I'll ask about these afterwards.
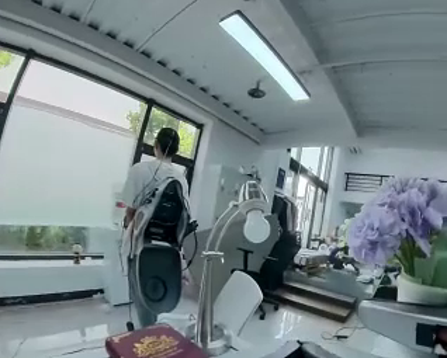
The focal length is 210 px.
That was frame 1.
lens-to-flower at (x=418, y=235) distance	0.11 m
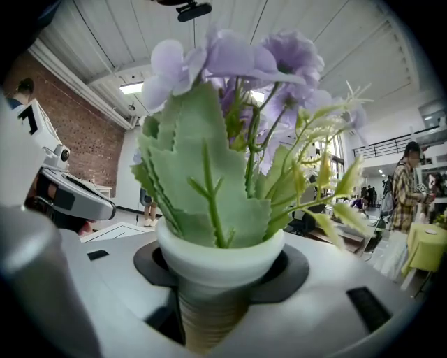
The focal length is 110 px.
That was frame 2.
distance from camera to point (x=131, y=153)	2.62 m
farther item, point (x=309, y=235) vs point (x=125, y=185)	Point (x=125, y=185)
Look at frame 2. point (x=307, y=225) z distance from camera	1.79 m
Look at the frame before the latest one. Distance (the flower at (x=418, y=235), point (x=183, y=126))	3.66 m
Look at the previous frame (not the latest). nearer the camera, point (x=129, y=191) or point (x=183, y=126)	Point (x=129, y=191)
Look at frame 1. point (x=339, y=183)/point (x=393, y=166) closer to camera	Point (x=393, y=166)
